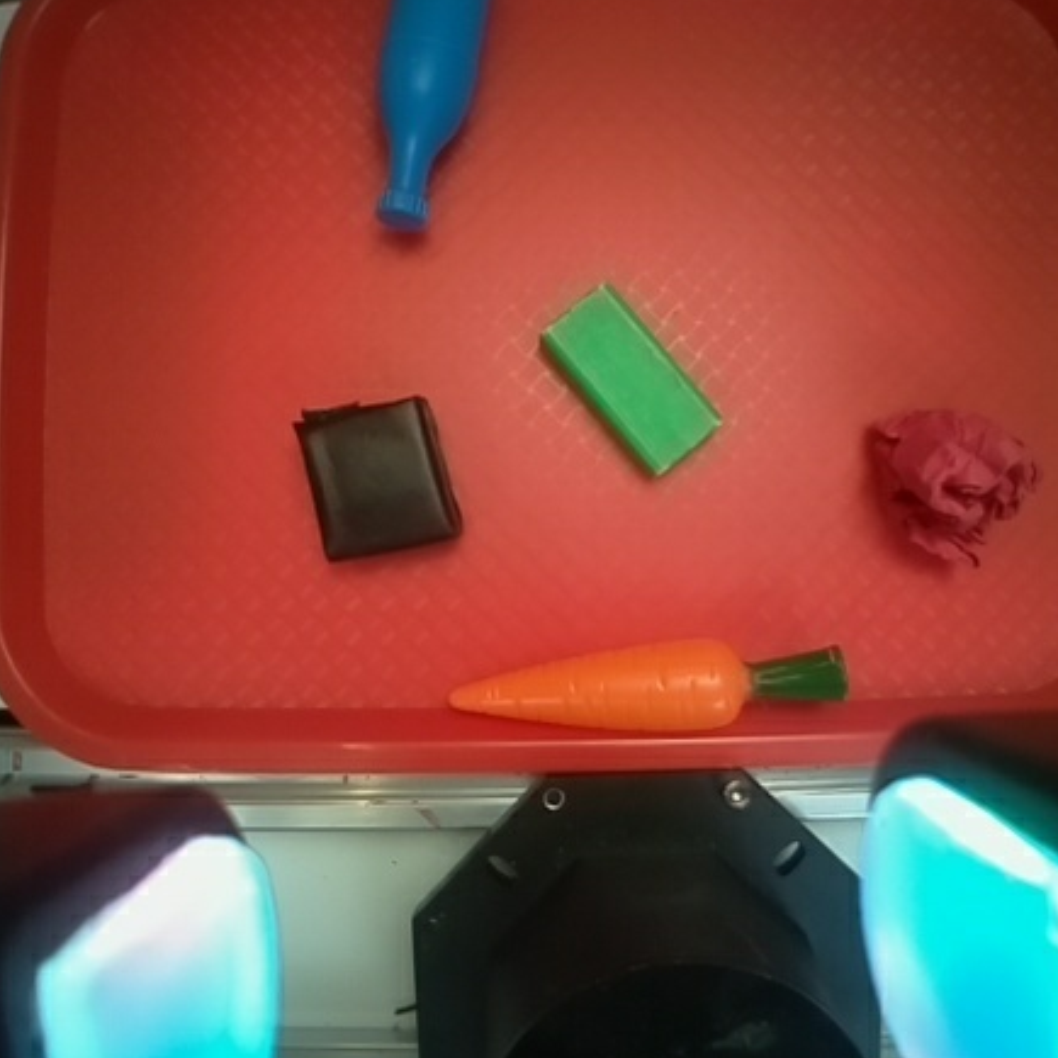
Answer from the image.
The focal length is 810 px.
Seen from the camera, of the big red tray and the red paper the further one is the big red tray.
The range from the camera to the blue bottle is 25 cm.
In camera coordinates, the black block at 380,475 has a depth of 26 cm.
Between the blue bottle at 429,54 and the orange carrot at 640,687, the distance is 22 cm.
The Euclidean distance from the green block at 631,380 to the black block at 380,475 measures 9 cm.
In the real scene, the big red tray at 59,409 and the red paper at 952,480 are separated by 29 cm, point to point.
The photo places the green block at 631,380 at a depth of 26 cm.
